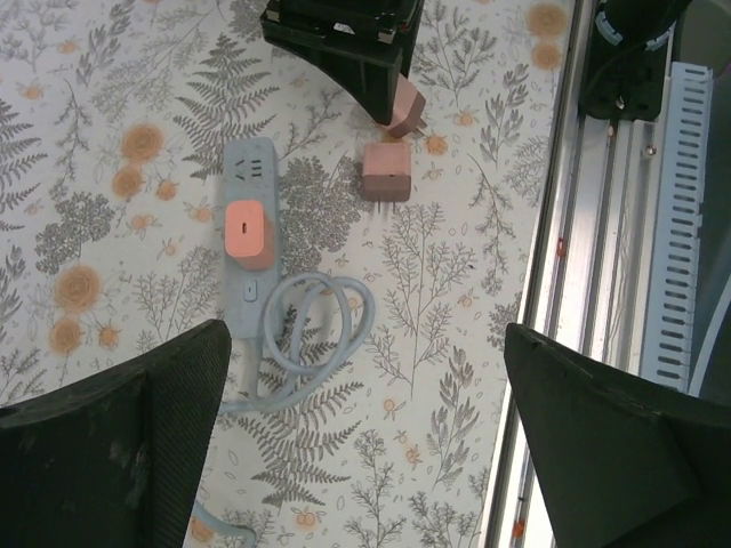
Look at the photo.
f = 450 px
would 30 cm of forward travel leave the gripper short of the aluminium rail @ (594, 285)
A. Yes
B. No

B.

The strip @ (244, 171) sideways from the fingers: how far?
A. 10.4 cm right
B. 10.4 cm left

B.

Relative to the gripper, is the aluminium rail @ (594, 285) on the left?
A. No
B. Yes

A.

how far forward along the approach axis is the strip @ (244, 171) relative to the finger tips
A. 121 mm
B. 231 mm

B.

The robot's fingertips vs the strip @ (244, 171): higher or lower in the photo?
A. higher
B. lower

B.

